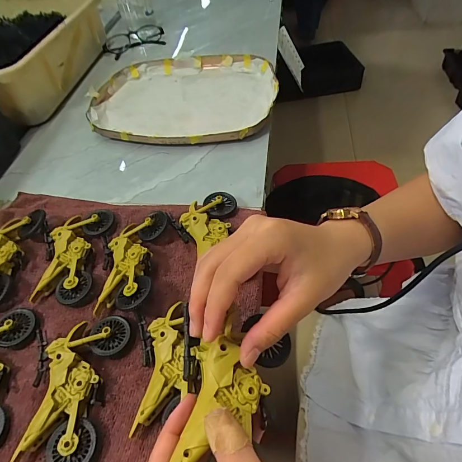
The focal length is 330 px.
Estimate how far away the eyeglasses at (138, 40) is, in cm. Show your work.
Endpoints: (103, 51), (164, 31)
Physical size ≈ 13.9 cm
Size in pixels = √((164 − 103)² + (51 − 31)²) = 64 px
Distance from the camera = focal length × physical size / size in pixels = 330 × 13.9 / 64 = 71.7 cm
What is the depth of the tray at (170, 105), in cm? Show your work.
Endpoints: (87, 110), (277, 93)
Physical size ≈ 31.8 cm
Size in pixels = √((277 − 87)² + (110 − 93)²) = 191 px
Distance from the camera = focal length × physical size / size in pixels = 330 × 31.8 / 191 = 54.9 cm
